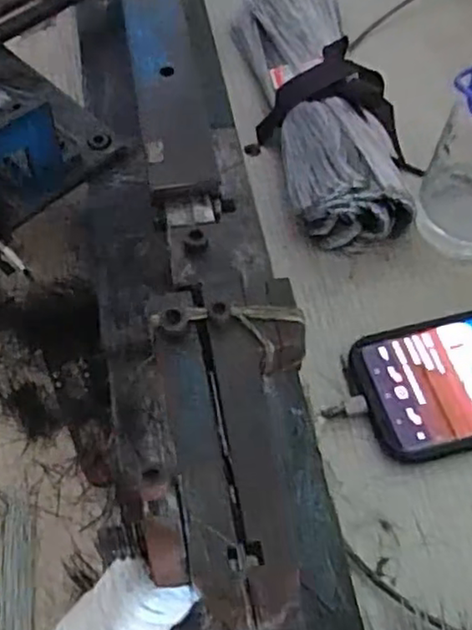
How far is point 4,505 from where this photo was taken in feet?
1.151

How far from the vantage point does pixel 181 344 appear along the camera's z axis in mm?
229

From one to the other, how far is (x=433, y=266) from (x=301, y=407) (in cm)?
15.5

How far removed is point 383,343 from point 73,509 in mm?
203

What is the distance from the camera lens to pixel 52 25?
1.852ft

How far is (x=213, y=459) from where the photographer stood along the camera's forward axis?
0.683ft

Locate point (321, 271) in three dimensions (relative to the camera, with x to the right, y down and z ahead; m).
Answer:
(0.055, -0.028, 0.432)

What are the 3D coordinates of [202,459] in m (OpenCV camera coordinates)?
(-0.011, 0.046, 0.208)

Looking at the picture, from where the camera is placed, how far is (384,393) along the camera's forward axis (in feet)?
1.244

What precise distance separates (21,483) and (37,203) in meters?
0.162

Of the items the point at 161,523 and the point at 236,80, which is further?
the point at 236,80

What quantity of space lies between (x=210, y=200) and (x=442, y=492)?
20.9 centimetres

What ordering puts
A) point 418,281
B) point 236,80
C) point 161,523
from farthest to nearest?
point 236,80, point 418,281, point 161,523

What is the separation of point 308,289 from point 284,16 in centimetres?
23.1

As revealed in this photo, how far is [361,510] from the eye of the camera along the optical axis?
35.4 centimetres

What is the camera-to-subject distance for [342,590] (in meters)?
0.294

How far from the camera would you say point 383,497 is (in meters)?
0.359

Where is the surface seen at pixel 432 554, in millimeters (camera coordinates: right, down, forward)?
(101, 124, 343)

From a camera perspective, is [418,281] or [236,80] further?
[236,80]

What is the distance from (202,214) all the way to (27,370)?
0.187m

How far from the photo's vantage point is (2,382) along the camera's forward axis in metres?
0.390

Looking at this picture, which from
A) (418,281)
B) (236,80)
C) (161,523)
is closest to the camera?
(161,523)
